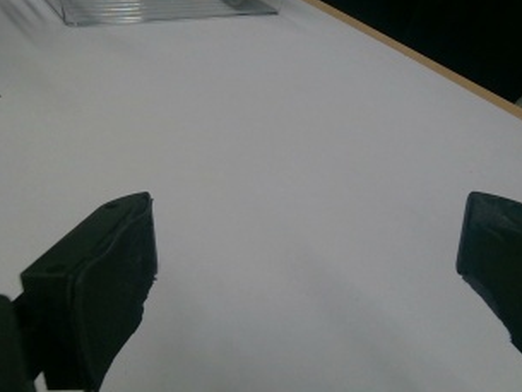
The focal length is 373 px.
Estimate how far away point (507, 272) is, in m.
0.08
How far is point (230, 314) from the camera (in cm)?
16.1
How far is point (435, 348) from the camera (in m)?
0.17
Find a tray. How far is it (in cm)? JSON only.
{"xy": [149, 2], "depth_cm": 38.4}
